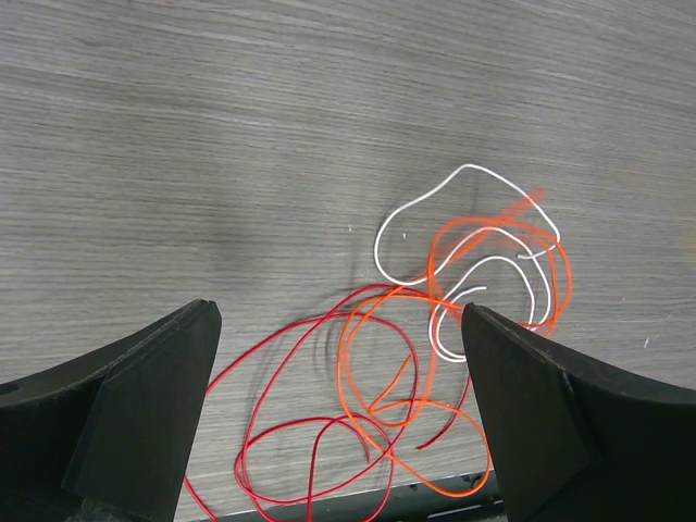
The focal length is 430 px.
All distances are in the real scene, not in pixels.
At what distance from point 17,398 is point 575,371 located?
9.9 cm

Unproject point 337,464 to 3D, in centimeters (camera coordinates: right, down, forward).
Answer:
(-0.7, 12.7, 26.8)

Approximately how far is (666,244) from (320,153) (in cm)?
29.2

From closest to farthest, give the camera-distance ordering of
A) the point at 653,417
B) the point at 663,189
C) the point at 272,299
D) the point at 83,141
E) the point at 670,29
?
the point at 653,417 → the point at 83,141 → the point at 272,299 → the point at 670,29 → the point at 663,189

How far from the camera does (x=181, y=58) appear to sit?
19.4 cm

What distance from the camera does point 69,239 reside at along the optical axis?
19.3 cm

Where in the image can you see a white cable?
(468, 165)

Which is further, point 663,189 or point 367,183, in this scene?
point 663,189

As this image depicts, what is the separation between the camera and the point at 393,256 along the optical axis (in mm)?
252

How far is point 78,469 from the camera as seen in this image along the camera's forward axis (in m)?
0.072

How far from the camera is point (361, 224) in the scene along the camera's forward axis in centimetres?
24.1

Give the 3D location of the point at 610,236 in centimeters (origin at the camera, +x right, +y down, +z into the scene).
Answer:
(19.3, -2.0, 31.3)

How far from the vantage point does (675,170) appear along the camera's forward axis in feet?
1.061

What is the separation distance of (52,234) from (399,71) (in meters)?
0.190

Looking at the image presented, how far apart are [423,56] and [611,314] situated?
244 mm

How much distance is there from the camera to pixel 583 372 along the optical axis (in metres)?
0.084

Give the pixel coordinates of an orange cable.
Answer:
[433, 272]

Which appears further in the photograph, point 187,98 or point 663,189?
point 663,189

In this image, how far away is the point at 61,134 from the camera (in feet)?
0.604
